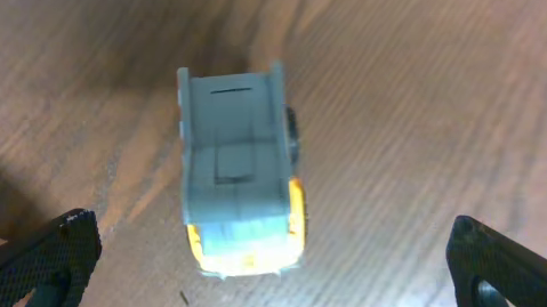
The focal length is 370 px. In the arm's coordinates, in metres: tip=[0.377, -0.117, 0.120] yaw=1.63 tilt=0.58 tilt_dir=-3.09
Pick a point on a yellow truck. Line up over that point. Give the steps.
Yellow truck: at (243, 177)
Where the gripper would land: (267, 214)
Error right in the image ≈ -0.009 m
Error up in the image ≈ 0.015 m
Image right, in the arm's axes = (cos(yaw), sin(yaw)) = (cos(1.63), sin(1.63)) = (-0.059, 0.998)
Image up, in the arm's axes = (-sin(yaw), cos(yaw)) = (-0.998, -0.059)
Move = error right · image right + error up · image up = -0.009 · (-0.059, 0.998) + 0.015 · (-0.998, -0.059) = (-0.014, -0.010) m
Target = tip + move = (0.377, -0.117) + (-0.014, -0.010) = (0.363, -0.127) m
Distance to move = √((-0.014)² + (-0.010)²) = 0.017 m
Lined up before the move (within 0.02 m)? 0.017 < 0.02, so yes
